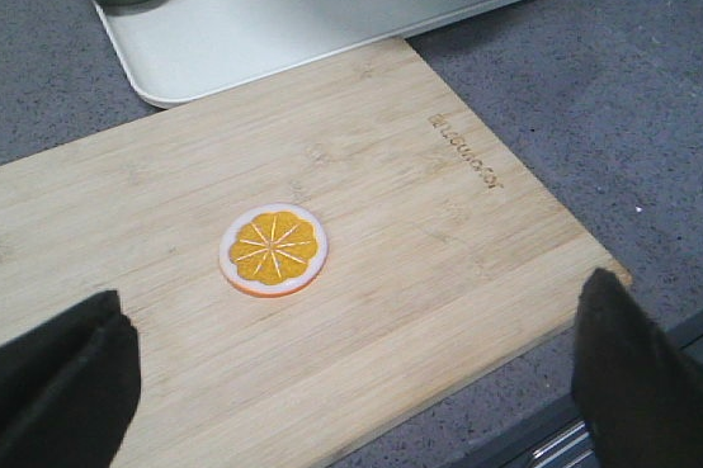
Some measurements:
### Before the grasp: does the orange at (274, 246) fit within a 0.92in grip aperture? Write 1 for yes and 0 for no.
0

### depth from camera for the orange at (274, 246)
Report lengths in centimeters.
33.1

